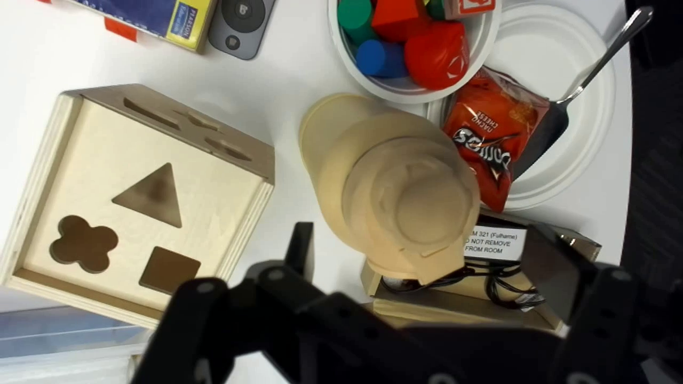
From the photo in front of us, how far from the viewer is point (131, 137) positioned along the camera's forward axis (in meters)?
0.262

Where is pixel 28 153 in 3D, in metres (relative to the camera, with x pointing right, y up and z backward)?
(-0.303, 0.038, -0.376)

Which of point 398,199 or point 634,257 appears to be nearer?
point 398,199

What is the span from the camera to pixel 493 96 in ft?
1.215

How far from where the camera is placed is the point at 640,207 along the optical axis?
5.129 feet

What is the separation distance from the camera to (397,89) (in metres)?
0.360

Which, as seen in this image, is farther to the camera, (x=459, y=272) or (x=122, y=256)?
(x=459, y=272)

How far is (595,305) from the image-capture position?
0.311 ft

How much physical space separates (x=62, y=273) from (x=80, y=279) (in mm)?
12

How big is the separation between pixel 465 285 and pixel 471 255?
64 millimetres

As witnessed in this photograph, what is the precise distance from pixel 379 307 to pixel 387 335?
1.196 feet

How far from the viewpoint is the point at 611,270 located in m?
0.118

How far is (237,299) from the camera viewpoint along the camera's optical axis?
112 mm

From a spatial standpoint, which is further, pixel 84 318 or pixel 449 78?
pixel 84 318

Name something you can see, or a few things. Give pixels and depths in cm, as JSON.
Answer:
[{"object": "cap", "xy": [432, 210], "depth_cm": 16.9}]

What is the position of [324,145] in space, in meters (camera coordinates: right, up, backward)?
(-0.013, 0.032, -0.256)

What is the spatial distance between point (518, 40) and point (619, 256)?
330mm

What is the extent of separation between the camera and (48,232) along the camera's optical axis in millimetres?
271
